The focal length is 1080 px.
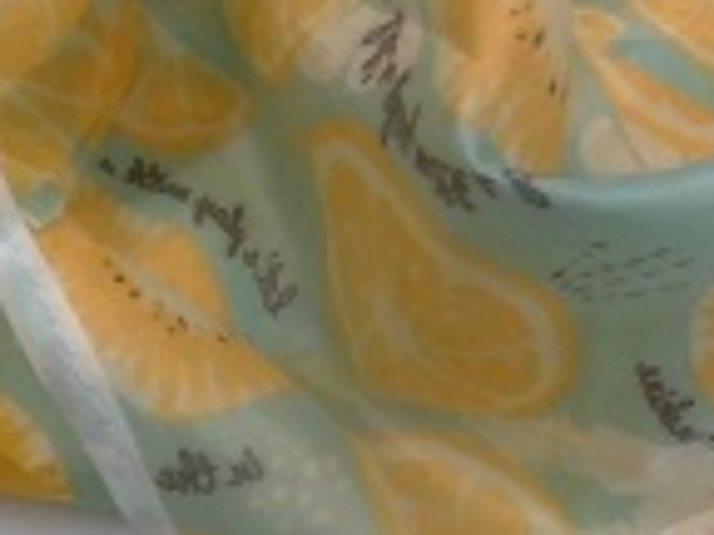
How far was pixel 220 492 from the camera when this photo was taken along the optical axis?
13.3cm

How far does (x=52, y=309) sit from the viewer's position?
13.0 centimetres

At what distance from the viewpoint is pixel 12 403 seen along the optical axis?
0.156m

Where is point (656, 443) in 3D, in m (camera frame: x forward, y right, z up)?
(0.138, 0.039, -0.023)

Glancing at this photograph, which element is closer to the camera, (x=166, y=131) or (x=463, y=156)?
(x=463, y=156)

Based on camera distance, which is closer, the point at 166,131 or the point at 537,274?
the point at 537,274

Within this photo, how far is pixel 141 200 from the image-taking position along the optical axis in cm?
15.1

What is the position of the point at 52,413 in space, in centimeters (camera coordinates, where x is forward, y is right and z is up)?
(15.7, -4.5, -2.2)

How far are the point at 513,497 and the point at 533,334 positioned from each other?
0.077ft

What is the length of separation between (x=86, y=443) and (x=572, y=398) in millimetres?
61

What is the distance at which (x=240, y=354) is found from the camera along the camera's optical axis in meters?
0.139

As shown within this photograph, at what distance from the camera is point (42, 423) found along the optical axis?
0.157 m

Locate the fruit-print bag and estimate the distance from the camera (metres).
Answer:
(498, 220), 0.120 metres

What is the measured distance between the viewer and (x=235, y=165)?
148 mm

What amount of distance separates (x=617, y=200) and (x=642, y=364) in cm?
2.4

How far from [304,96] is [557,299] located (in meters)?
0.040

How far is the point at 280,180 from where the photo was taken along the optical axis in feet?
0.469
